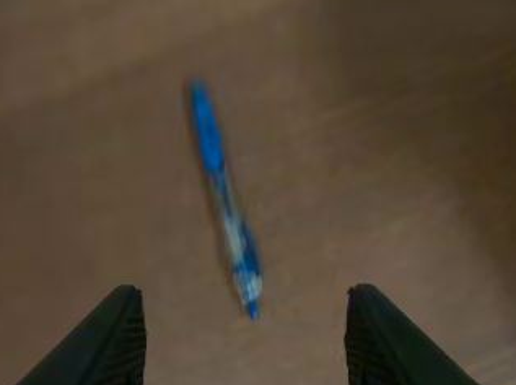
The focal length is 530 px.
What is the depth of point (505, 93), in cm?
29.6
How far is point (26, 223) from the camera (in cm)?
32.2
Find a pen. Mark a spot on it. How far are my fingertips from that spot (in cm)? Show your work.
Where the fingertips would meet: at (246, 311), depth ≈ 9.5 cm
Pen: at (223, 197), depth ≈ 30.1 cm
Ahead = object depth - fingertip depth = 30.1 - 9.5 = 20.6 cm
Right of the fingertips ≈ -1.5 cm
Down from the fingertips ≈ 0.8 cm
Total distance = √(ahead² + right² + down²) = √(20.6² + (-1.5)² + 0.8²) = 20.7 cm
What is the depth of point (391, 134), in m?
0.301
